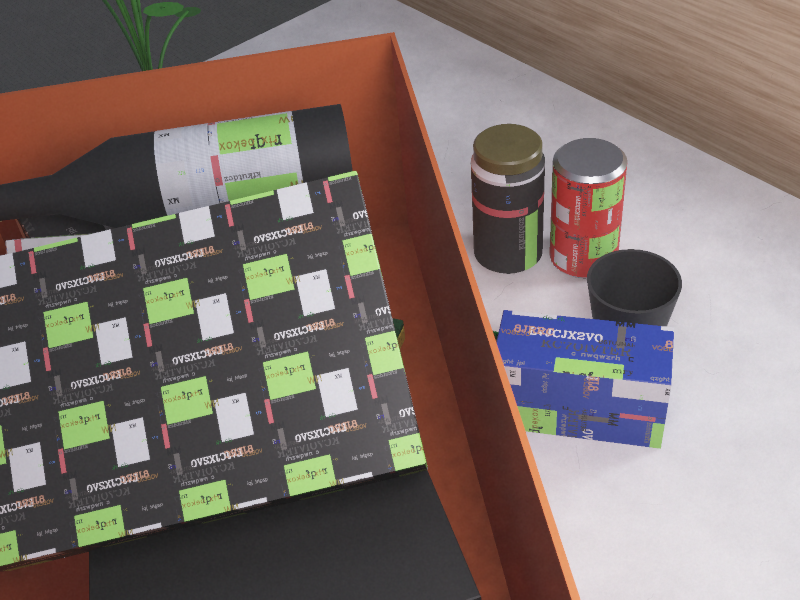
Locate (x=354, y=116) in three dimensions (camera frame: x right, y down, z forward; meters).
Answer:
(-0.042, -0.171, 0.953)

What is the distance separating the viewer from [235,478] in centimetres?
61.7

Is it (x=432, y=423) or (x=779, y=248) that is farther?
(x=779, y=248)

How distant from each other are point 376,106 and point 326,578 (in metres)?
0.489

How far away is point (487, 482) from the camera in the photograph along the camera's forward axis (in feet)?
2.492

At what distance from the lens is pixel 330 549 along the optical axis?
0.621 meters

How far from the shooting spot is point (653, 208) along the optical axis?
3.424 feet

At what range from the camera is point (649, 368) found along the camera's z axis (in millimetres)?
786

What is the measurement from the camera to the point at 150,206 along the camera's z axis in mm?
798

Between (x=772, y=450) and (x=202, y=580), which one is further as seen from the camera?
(x=772, y=450)

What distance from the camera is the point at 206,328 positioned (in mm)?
640

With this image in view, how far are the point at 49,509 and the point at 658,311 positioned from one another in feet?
1.613

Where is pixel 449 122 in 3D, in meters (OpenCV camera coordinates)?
(0.057, -0.205, 1.180)

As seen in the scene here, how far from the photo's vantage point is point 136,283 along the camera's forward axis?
25.56 inches

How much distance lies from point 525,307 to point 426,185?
193mm

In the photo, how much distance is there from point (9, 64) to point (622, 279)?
221.6cm

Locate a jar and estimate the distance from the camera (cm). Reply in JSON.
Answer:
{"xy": [508, 198], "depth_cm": 91.8}

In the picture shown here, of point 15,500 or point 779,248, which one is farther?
point 779,248

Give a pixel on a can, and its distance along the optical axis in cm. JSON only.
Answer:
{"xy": [586, 203], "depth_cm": 91.0}
